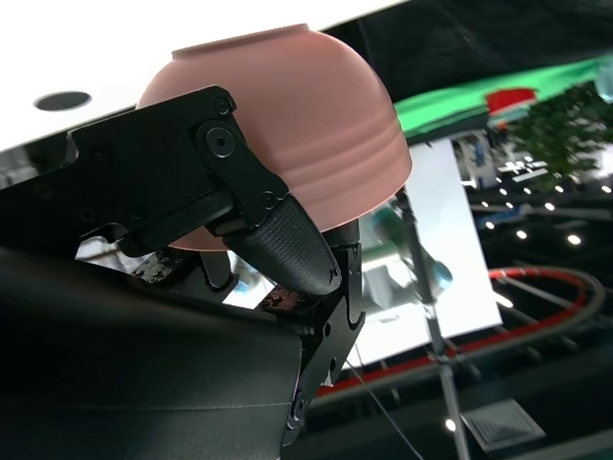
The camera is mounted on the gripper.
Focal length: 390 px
Which is farther from the spot the photo was taken from, the spot at (131,213) or the held bowl seen at (287,130)?
=> the held bowl seen at (287,130)
Who's closer to the camera, the spot at (571,198) or the spot at (400,369)?
=> the spot at (400,369)
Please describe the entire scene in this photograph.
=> A black mechanical gripper holds a pink bowl by its rim in the foreground, next to a bright white surface with a dark oval mark. The background appears tilted and shows a dark indoor space with many small lights, a curved red and grey structure, a bright white panel, and some greenery.
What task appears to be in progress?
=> The gripper appears to be picking up or moving a bowl.
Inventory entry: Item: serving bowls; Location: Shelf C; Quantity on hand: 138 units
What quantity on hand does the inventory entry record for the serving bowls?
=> The recorded quantity on hand is 138 units.
Depth of the spot at (129,16) from the viewer? Round it.
=> ~0.3m
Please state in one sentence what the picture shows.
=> The picture shows a black robotic gripper grasping a pink bowl inside a large, dark indoor space with scattered bright lights.
